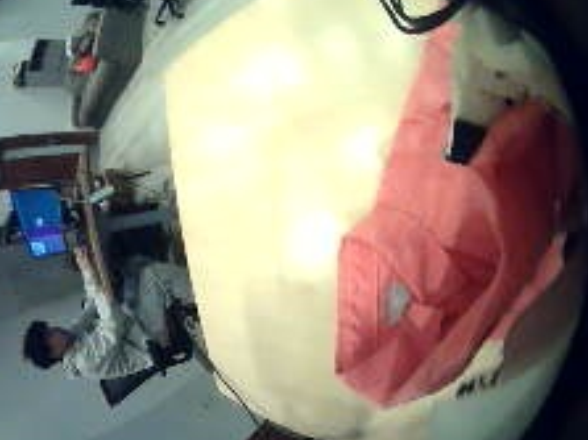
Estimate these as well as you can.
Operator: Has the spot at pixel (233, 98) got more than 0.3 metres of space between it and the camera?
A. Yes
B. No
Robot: B.
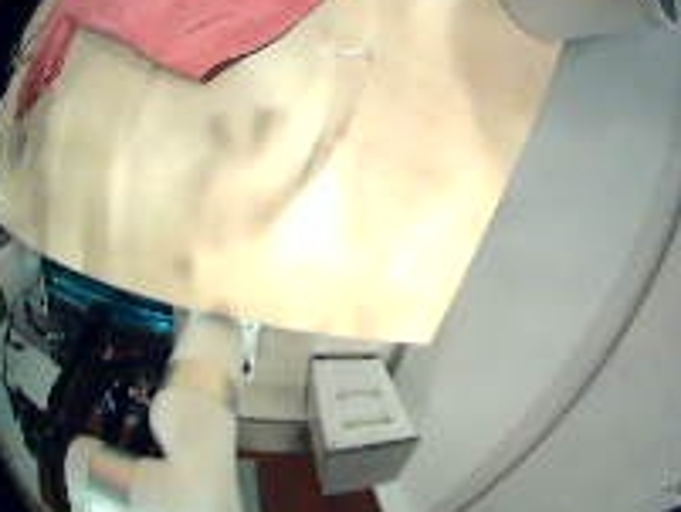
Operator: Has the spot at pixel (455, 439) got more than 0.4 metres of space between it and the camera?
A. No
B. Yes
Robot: B.
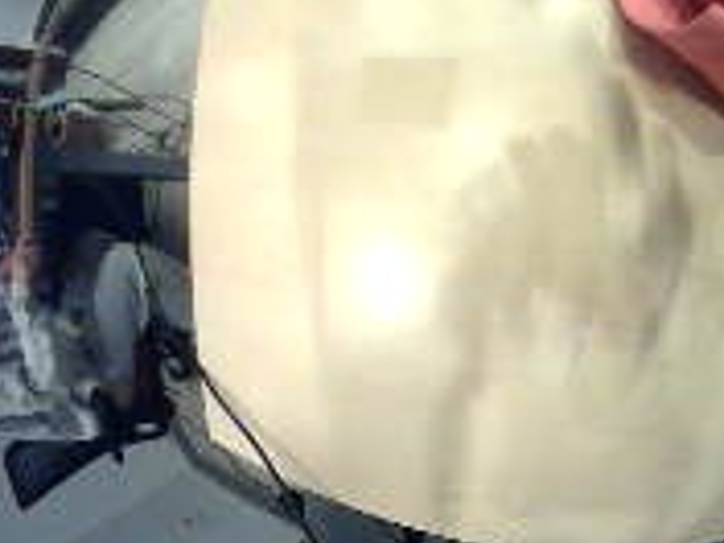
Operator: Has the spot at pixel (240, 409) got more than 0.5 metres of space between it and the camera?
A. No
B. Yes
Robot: A.
